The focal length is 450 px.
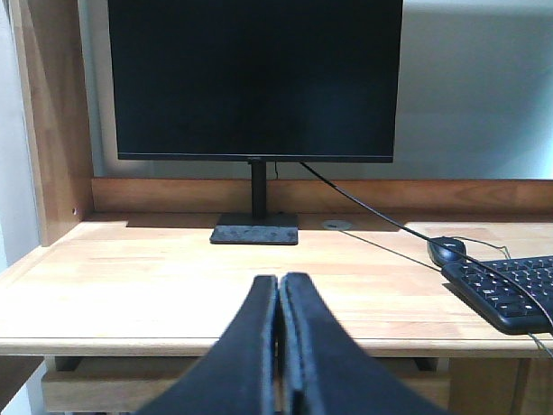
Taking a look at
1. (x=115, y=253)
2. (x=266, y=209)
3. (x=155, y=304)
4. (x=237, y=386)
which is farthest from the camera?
(x=266, y=209)

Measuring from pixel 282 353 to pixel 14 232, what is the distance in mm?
882

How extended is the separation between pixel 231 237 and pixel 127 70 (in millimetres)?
368

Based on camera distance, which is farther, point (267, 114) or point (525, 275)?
point (267, 114)

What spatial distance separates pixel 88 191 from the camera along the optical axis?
1.024 meters

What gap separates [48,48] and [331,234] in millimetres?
641

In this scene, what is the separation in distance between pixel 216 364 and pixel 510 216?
1108 millimetres

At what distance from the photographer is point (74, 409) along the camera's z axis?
23.45 inches

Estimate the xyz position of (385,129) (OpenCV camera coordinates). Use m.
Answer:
(0.209, -0.150, 0.850)

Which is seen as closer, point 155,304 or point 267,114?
point 155,304

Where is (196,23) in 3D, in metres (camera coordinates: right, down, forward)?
(-0.146, -0.336, 0.813)

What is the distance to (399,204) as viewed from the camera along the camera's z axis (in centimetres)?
105.1

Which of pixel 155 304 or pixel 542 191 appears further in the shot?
pixel 542 191

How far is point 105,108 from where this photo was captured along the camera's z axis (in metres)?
1.063

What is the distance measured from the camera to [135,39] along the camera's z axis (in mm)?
816

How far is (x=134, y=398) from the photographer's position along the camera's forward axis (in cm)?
59.3

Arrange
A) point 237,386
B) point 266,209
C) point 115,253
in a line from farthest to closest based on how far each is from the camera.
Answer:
point 266,209 > point 115,253 > point 237,386

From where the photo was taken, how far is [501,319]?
1.884ft

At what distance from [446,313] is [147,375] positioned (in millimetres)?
408

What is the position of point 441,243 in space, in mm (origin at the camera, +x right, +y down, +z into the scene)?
(287, 62, 780)

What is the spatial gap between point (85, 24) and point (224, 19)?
38.8 cm

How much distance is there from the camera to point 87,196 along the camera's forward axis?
3.324 feet

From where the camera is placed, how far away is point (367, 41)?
2.680 feet
